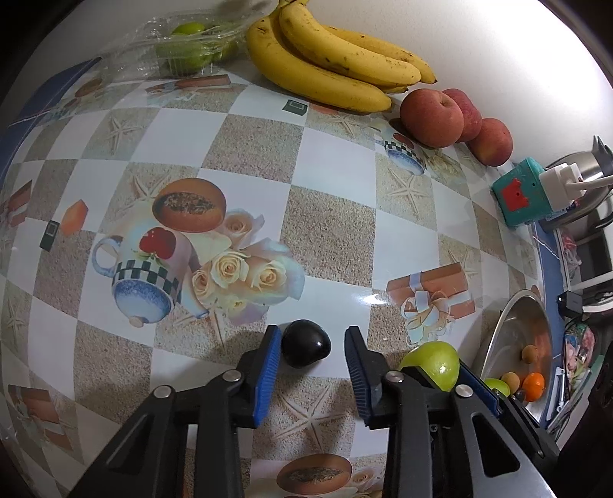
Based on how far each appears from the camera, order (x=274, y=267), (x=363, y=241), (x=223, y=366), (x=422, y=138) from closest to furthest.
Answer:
1. (x=223, y=366)
2. (x=274, y=267)
3. (x=363, y=241)
4. (x=422, y=138)

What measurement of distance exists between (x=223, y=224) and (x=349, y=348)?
0.343 ft

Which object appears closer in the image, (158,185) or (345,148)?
(158,185)

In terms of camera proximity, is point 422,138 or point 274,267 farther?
point 422,138

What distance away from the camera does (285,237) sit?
0.149 m

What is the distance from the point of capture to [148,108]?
13.9 cm

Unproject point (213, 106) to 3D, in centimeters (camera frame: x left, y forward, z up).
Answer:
(8.5, 15.7, 14.3)

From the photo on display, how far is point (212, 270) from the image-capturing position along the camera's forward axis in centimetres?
13.2

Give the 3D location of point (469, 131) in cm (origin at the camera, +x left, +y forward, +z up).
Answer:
(-21.1, 22.0, 18.4)

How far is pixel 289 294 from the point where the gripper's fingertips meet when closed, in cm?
2.6

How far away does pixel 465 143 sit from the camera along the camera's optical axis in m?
0.268

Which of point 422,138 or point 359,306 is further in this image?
point 422,138

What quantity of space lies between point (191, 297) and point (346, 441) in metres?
0.137

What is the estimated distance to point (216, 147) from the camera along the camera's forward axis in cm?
14.9

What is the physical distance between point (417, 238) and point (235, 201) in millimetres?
144

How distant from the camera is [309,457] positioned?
11.8 centimetres

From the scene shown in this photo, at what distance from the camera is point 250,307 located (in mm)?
134

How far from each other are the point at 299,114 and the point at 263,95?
44 mm

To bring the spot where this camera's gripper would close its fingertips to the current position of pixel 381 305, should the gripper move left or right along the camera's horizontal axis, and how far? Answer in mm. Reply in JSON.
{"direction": "right", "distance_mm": 49}

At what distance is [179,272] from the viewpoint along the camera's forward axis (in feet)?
0.413

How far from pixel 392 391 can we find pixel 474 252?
0.650 feet

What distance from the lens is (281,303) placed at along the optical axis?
0.139 m

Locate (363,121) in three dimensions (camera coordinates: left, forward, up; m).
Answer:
(-0.053, 0.200, 0.150)

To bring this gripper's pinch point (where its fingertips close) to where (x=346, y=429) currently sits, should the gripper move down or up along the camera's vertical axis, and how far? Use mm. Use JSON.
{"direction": "down", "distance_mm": 72}

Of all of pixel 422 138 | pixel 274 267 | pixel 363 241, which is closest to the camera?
pixel 274 267

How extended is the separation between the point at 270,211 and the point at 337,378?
11.6 cm

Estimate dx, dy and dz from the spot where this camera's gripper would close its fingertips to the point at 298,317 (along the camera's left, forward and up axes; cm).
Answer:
(0.7, 0.9, 0.6)
